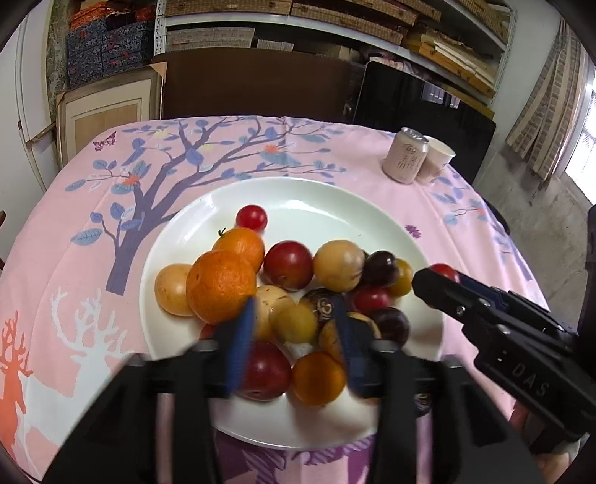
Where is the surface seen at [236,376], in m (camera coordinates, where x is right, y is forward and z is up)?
(-0.020, 0.065, -0.044)

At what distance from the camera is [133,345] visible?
0.460 feet

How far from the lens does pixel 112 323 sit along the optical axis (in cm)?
14.5

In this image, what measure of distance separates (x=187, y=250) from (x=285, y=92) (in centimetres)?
95.7

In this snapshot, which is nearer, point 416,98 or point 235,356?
point 235,356

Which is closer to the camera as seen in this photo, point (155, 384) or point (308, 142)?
point (155, 384)

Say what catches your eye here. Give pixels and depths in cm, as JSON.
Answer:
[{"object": "can", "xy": [405, 156], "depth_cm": 34.8}]

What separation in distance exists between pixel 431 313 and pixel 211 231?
217 millimetres

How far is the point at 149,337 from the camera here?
0.120 metres

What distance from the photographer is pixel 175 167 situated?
293 mm

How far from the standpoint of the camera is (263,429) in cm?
10.6

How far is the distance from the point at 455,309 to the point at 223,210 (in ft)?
0.701

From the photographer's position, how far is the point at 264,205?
0.250m

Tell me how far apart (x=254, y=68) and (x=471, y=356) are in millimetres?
1106

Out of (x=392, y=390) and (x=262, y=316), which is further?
(x=262, y=316)

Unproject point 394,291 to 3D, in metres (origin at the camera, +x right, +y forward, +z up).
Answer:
(0.084, 0.189, -0.043)

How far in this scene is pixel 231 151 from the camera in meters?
0.348

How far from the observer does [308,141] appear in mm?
407
